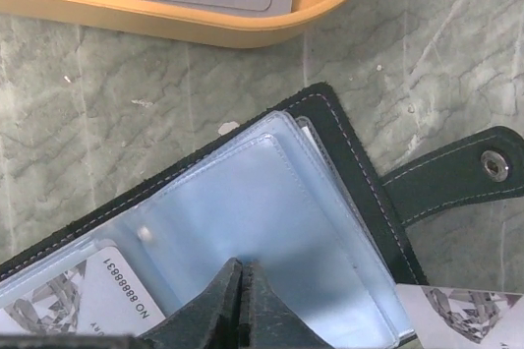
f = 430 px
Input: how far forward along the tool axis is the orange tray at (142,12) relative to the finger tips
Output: 2.4 centimeters
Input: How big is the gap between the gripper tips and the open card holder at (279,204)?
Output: 2.6 centimeters
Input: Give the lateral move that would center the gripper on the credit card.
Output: right by 7.5 centimeters
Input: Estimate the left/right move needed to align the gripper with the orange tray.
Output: left by 2.4 centimeters
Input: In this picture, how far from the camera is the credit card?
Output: 12.7 centimeters
